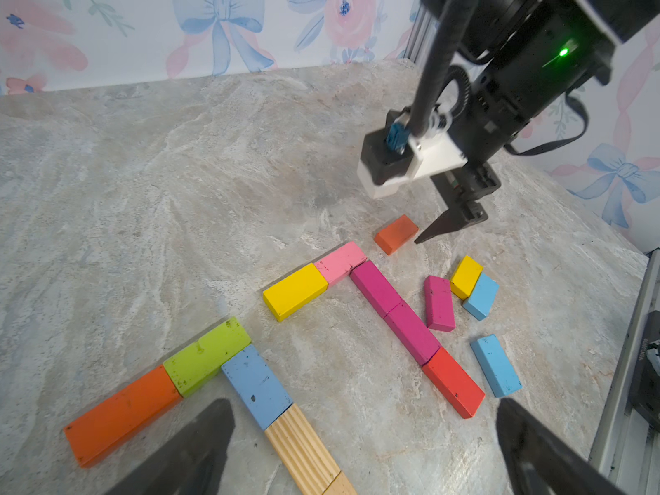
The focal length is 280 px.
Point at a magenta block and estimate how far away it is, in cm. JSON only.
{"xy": [436, 286], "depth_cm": 33.9}
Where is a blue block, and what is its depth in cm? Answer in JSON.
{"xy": [265, 397], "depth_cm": 22.6}
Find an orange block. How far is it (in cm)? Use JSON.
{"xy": [109, 425], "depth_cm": 19.1}
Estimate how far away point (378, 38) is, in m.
0.665
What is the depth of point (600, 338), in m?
0.390
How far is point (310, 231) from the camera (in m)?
0.347
